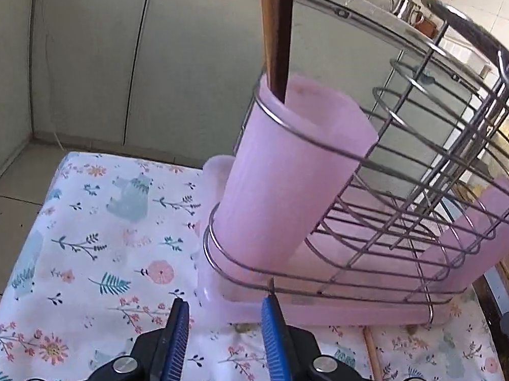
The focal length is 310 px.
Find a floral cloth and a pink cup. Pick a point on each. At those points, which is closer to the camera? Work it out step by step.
Floral cloth: at (104, 263), depth ≈ 22.9 cm
Pink cup: at (284, 181), depth ≈ 14.2 cm
Depths: 14.2 < 22.9
Closer: pink cup
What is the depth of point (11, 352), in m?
0.158
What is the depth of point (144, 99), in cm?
92.8
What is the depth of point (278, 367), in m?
0.083
